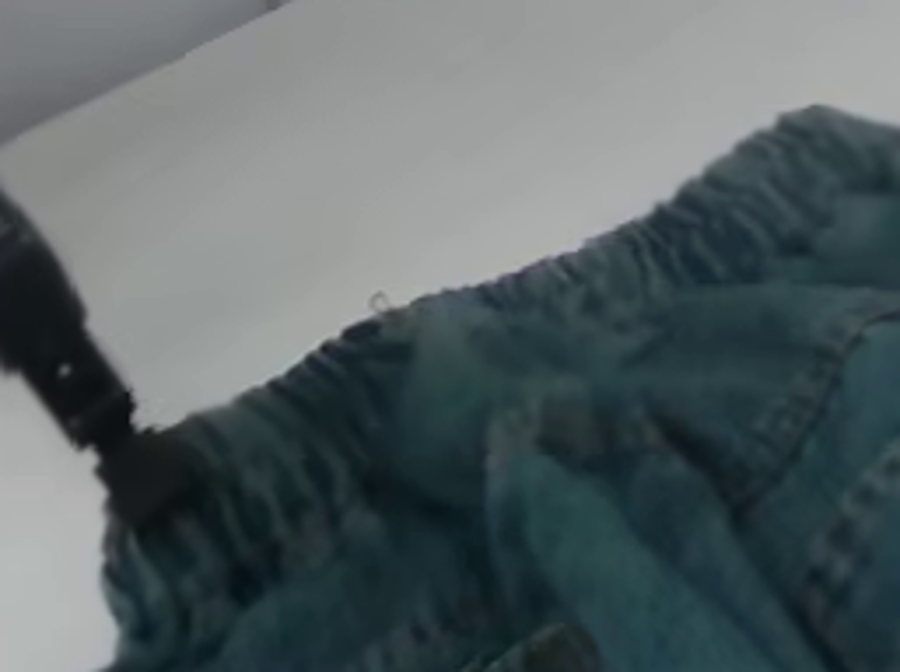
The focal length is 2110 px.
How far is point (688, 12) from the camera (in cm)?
72.1
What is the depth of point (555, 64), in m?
0.72
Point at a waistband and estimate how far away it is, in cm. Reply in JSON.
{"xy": [306, 460], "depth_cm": 51.8}
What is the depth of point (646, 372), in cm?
50.9
